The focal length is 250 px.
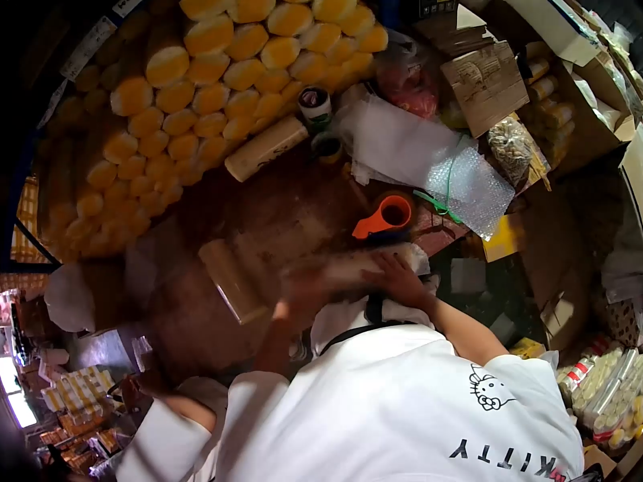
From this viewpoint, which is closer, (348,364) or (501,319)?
(348,364)

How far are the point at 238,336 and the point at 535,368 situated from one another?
740 millimetres

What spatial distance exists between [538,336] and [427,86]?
160.6cm

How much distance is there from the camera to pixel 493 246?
0.954m

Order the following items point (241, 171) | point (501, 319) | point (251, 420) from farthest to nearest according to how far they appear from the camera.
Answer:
point (501, 319) → point (241, 171) → point (251, 420)

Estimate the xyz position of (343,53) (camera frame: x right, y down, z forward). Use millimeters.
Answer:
(44, -470, 486)

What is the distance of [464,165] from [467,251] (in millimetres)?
672

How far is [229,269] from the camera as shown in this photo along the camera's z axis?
2.060 ft

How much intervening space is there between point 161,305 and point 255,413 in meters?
0.649

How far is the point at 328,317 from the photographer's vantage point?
1.636ft

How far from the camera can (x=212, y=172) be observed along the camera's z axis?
706 mm

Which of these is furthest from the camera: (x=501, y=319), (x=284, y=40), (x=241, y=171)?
(x=501, y=319)

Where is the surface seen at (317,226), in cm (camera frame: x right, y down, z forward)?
(-1.1, -3.7, 65.1)

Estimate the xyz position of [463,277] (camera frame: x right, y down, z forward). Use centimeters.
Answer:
(75.5, 19.8, 115.6)

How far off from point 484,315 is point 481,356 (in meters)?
1.091

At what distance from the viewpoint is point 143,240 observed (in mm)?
732

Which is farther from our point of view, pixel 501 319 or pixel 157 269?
pixel 501 319

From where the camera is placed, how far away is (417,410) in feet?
0.631

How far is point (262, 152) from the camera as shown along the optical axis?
63.6cm

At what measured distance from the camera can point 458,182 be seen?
57.9 centimetres

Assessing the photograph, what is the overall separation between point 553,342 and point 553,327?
0.129m

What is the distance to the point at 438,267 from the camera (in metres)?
1.233

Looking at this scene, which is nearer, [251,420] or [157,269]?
[251,420]
